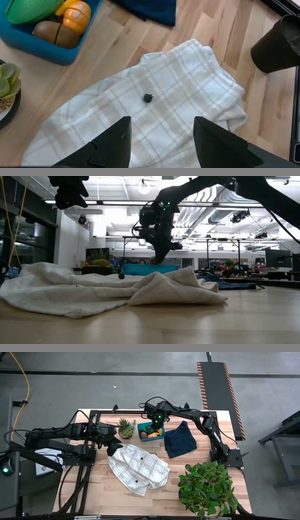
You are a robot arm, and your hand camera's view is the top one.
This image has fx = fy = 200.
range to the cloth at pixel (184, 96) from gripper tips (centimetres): 26.7
